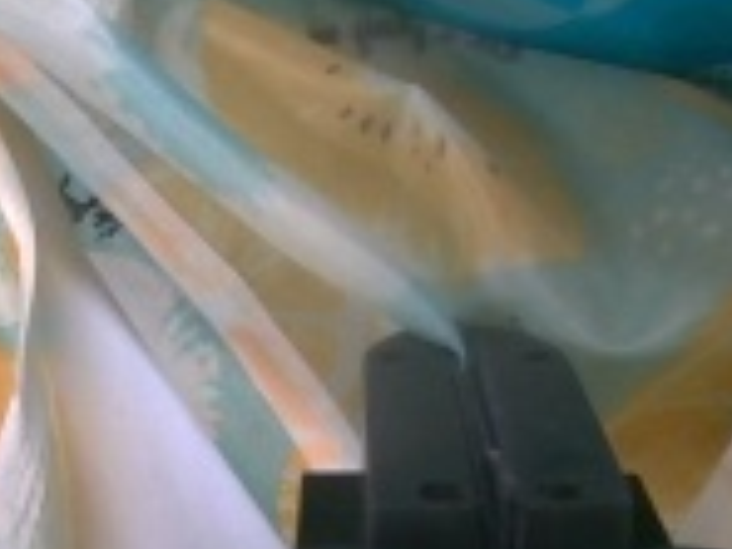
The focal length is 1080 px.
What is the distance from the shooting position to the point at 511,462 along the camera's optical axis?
83 mm

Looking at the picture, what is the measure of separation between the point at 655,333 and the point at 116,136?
0.076 m

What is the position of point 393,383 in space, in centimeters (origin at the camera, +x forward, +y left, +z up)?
(10.2, -0.3, -1.0)

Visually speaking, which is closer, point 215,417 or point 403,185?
point 403,185

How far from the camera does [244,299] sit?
136 millimetres

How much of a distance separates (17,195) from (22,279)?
0.044ft

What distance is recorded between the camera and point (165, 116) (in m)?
0.135

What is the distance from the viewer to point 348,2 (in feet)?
0.463

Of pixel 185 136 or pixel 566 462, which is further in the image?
pixel 185 136

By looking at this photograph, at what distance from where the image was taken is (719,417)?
0.138 metres

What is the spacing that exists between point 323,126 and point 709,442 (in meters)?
0.064

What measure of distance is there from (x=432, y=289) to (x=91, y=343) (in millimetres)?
68

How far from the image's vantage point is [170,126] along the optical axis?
135mm

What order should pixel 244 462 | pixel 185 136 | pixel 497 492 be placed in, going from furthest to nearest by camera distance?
pixel 244 462 → pixel 185 136 → pixel 497 492

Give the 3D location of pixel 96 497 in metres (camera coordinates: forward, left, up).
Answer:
(0.169, 0.043, -0.036)

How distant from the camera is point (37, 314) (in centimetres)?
17.7

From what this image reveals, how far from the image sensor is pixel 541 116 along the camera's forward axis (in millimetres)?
139

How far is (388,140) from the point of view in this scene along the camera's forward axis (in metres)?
0.137

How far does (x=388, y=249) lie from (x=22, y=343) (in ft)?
0.227

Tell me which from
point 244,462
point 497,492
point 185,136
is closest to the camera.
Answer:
point 497,492

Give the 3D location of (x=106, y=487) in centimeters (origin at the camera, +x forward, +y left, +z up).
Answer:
(17.0, 4.1, -3.4)
